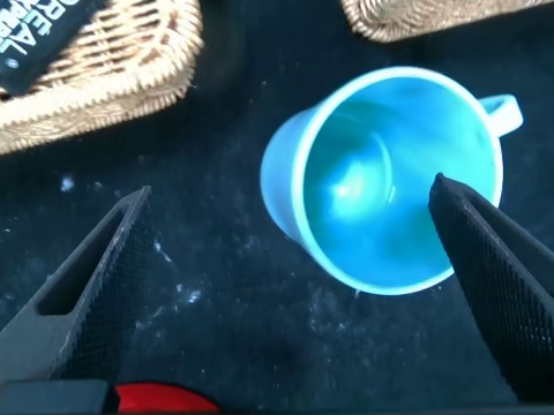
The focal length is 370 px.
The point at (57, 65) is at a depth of eighteen centimetres.
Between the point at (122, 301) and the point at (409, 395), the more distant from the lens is the point at (409, 395).
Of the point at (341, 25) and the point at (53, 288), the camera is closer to the point at (53, 288).
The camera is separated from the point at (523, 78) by twenty-five centimetres.
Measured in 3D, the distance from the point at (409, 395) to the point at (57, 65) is twenty-nine centimetres.
